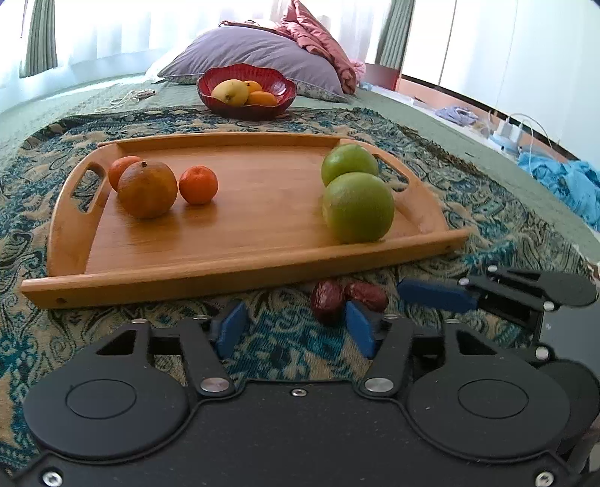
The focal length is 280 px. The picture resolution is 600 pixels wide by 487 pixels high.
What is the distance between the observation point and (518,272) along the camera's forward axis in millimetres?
145

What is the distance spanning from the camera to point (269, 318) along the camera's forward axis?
168 millimetres

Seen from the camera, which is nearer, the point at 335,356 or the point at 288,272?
the point at 335,356

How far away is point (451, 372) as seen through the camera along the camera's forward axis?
0.059 metres

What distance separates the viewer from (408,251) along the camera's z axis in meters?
0.217

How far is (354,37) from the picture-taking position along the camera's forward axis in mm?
1444

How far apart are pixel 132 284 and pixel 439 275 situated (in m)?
0.237

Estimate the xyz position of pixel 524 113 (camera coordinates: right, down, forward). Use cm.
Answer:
(99.6, -53.7, 83.6)

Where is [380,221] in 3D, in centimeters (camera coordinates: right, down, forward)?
(6.2, -1.0, 20.5)

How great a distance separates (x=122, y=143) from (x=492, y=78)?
4.799 feet

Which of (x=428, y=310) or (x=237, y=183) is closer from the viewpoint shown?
(x=428, y=310)

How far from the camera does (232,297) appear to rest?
0.174 meters

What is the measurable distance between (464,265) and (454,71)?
4.713 feet

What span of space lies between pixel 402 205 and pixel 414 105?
1.215 meters

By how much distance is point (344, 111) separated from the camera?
26.04 inches

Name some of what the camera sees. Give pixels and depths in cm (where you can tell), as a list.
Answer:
- wooden tray (262,239): 22.0 cm
- white wall (525,56)

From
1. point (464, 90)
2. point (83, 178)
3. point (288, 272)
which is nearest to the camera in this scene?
point (288, 272)

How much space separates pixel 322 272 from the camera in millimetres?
193
